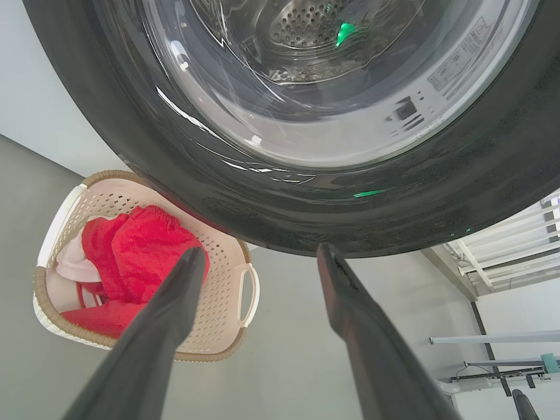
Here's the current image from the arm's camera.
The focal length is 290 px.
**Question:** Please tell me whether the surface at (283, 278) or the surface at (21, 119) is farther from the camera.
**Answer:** The surface at (283, 278)

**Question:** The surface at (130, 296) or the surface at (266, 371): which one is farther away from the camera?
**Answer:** The surface at (266, 371)

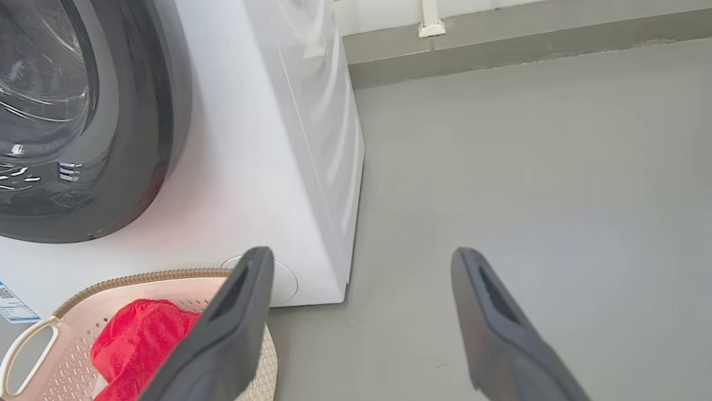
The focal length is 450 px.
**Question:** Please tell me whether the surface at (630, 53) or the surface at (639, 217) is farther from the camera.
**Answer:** The surface at (630, 53)

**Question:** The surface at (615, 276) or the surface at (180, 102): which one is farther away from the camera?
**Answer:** The surface at (615, 276)

